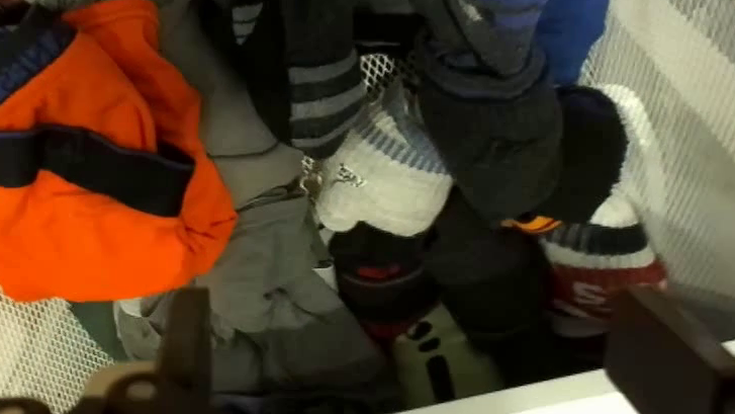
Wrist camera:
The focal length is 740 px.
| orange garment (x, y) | <61, 228> |
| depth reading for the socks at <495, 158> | 15.7 inches |
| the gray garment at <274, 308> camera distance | 19.6 inches |
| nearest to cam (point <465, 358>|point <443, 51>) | Point <443, 51> |
